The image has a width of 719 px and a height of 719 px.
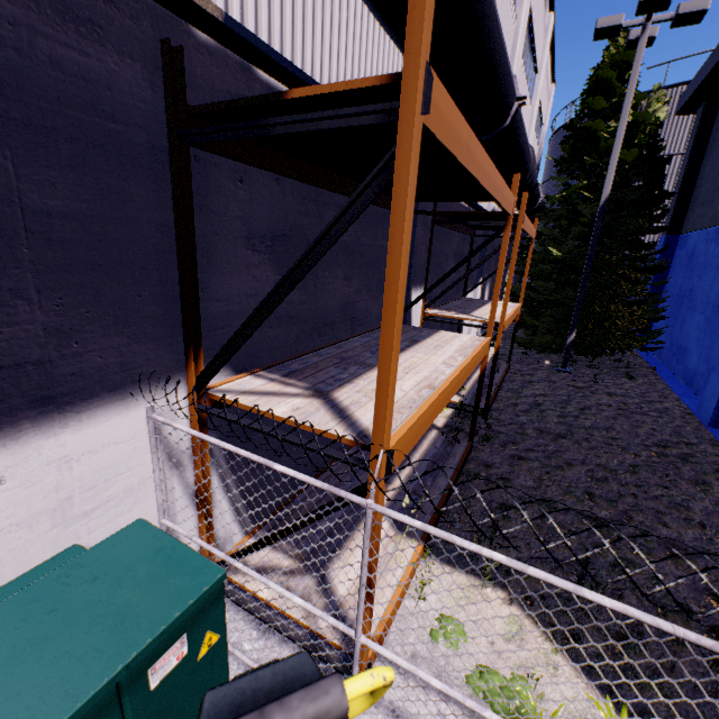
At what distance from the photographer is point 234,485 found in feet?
13.1

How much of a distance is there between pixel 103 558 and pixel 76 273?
5.97 ft

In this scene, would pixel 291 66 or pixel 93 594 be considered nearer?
pixel 93 594

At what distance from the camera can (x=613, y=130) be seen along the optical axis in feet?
40.4

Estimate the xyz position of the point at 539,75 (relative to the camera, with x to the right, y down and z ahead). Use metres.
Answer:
(9.03, -14.20, 18.00)

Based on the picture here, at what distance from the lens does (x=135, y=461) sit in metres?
2.90

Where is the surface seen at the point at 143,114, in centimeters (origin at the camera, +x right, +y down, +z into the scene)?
(-148, -168, 246)

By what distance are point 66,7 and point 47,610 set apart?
3.33m

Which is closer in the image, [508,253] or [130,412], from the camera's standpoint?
[130,412]

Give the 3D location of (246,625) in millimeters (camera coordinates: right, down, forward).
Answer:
(-1094, 2575, 3484)

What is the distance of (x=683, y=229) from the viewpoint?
15164 mm

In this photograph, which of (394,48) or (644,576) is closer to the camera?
(644,576)

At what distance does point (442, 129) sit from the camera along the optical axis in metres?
2.16

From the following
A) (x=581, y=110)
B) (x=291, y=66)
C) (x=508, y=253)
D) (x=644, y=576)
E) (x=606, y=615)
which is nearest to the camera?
(x=291, y=66)

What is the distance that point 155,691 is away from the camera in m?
1.96

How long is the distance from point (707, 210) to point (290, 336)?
1679cm

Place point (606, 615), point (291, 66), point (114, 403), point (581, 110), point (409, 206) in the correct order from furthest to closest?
1. point (581, 110)
2. point (606, 615)
3. point (291, 66)
4. point (114, 403)
5. point (409, 206)

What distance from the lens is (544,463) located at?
6.65 meters

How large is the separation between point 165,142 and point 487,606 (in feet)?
17.1

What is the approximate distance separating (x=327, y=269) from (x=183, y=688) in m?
4.19

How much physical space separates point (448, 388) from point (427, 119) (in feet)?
8.36

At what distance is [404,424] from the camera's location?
2826 mm

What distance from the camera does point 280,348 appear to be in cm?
425
